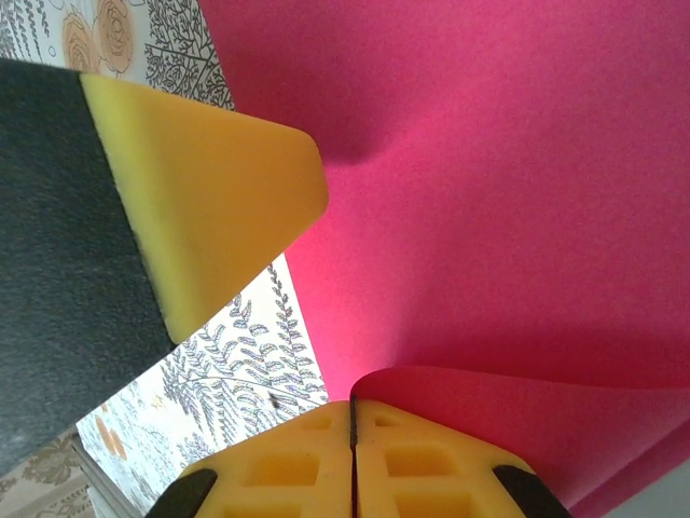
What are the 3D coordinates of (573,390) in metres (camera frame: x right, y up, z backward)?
(0.036, -0.021, -0.067)

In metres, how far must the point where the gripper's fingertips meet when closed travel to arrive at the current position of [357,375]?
0.018

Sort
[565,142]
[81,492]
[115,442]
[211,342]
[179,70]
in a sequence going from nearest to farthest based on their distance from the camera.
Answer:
[565,142], [179,70], [211,342], [115,442], [81,492]

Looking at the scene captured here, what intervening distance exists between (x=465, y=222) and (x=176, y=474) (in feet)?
0.853

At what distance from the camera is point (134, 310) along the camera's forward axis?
5.3cm

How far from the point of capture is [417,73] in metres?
0.075

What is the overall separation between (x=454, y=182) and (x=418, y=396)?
0.139 feet

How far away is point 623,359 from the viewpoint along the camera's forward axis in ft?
0.213

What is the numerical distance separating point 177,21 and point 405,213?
0.093m

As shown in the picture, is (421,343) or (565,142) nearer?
(565,142)

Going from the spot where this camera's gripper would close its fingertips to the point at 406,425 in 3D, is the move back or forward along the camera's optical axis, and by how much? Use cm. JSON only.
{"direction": "back", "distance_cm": 1.7}

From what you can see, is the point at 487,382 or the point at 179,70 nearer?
the point at 487,382

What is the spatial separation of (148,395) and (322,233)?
20.3cm

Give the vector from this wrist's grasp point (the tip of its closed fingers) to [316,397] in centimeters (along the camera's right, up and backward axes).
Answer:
(-1.1, -0.6, -3.3)

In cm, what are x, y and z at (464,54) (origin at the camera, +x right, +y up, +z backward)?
(1.9, 3.3, -6.8)

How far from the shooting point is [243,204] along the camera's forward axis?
63mm

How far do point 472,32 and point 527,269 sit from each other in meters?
0.040

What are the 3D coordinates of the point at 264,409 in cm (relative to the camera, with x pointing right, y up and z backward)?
(-3.0, -5.4, -15.1)

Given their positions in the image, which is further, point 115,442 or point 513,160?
point 115,442

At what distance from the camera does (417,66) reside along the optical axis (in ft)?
0.244

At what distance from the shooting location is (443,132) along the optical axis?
0.245 ft

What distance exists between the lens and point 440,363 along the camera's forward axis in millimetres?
90

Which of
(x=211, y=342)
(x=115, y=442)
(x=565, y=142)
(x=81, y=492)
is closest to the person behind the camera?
(x=565, y=142)

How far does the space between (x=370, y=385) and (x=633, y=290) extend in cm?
5.4

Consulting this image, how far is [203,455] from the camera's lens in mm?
211

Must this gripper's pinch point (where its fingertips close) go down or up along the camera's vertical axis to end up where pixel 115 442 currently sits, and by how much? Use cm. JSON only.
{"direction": "down", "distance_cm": 12.1}

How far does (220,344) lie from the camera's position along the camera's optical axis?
0.527 ft
